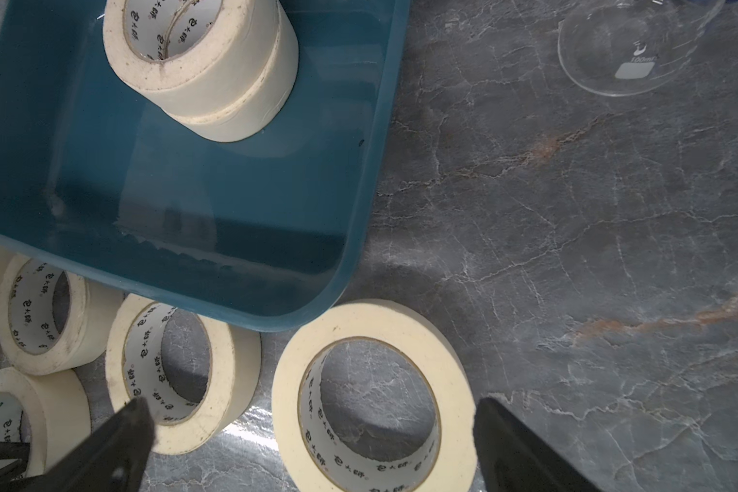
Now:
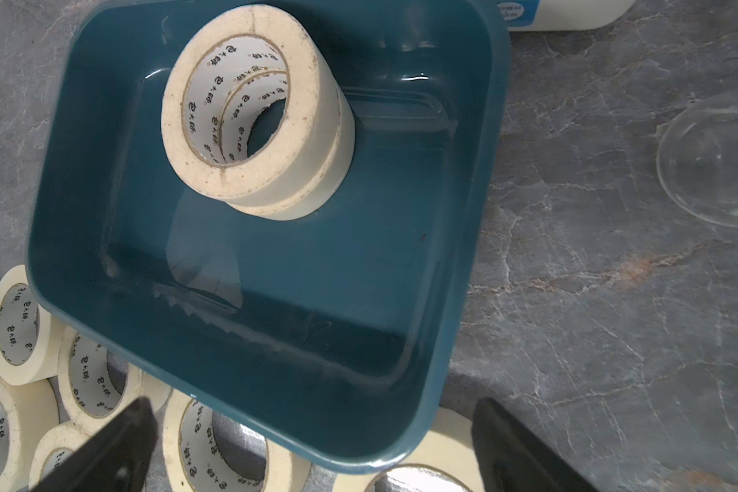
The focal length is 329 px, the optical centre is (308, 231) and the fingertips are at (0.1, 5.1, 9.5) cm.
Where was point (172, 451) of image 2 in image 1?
[115, 372]
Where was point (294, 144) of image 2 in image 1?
[229, 31]
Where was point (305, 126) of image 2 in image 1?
[239, 13]
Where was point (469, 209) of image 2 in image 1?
[383, 85]
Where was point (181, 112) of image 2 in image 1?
[122, 18]
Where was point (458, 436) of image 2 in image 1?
[390, 305]
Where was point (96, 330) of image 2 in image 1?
[44, 250]
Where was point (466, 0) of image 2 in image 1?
out of view
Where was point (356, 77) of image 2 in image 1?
out of view
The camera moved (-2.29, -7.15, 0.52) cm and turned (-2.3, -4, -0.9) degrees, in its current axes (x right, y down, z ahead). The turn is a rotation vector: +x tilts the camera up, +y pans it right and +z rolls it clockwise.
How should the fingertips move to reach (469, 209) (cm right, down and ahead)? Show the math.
Same point in image 1: (383, 85)
Lens distortion: small
Corrected for the turn = (383, 85) rotated by (2.3, 4, 0.9) degrees = (412, 67)
Disparity in y = 67 - 209 = -142 px
Pixels from centre = 67 - 231 = -164 px
Depth = (focal length * move down - pixels from centre * move ahead) / disparity = (329 * (-7.15) - (-164) * 0.52) / (-142) = (-2352.35 - (-85.28)) / (-142) = -2267.07 / (-142) = 16.0 cm
Right of the camera = (x - centre x) * depth / focal length = (469 - 308) * 16.0 / 329 = 7.8 cm
Down from the camera = (y - centre y) * depth / focal length = (209 - 231) * 16.0 / 329 = -1.1 cm
Offset = (right, down, depth) - fingertips = (7.8, -1.1, 16.0) - (0.1, 5.1, 9.5) = (7.7, -6.2, 6.5) cm
Between the fingers? no
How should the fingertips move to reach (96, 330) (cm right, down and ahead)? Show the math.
Same point in image 1: (44, 250)
Lens distortion: small
Corrected for the turn = (44, 250) rotated by (2.3, 4, 0.9) degrees = (80, 232)
Disparity in y = 232 - 330 = -98 px
Pixels from centre = 232 - 231 = 1 px
Depth = (focal length * move down - pixels from centre * move ahead) / disparity = (329 * (-7.15) - 1 * 0.52) / (-98) = (-2352.35 - 0.52) / (-98) = -2352.87 / (-98) = 24.0 cm
Right of the camera: about -15.5 cm
Down from the camera: about 6.8 cm
Offset = (right, down, depth) - fingertips = (-15.5, 6.8, 24.0) - (0.1, 5.1, 9.5) = (-15.6, 1.7, 14.5) cm
Between the fingers? no
